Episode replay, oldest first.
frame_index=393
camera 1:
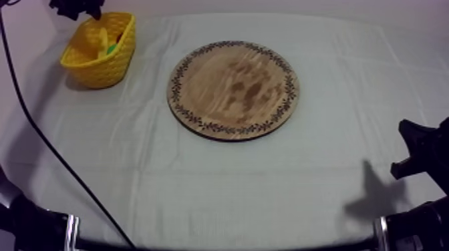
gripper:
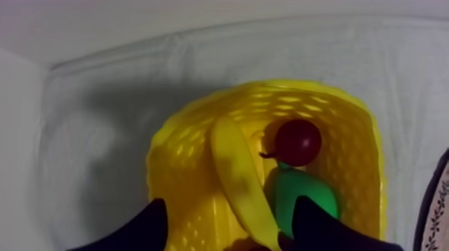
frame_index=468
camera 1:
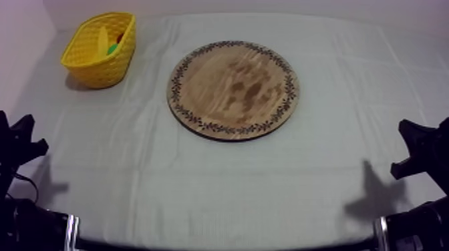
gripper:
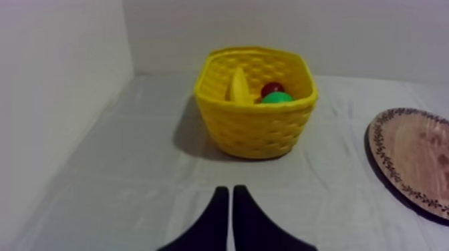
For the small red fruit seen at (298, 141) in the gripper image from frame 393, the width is 0.051 metres.
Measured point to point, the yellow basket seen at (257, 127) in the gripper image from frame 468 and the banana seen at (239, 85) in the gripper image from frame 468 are 0.188 metres apart.
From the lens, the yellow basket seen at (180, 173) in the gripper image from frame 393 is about 0.233 metres away.
